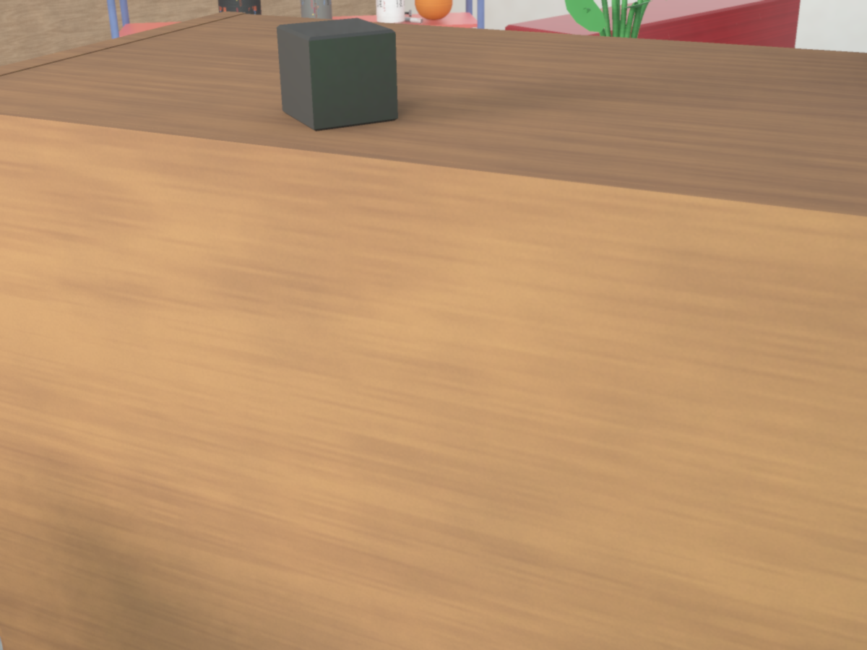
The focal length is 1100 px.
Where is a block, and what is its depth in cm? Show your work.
Pixel: (338, 73)
Opposite edges: (280, 78), (396, 70)
Apparent span = √((396 - 280)² + (78 - 70)²) = 116 px
Physical span ≈ 3.6 cm
Distance = focal length × physical span / apparent span = 1100 × 3.6 / 116 = 34.1 cm
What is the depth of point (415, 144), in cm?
30.1
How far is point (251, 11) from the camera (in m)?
2.32
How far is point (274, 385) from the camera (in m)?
0.33
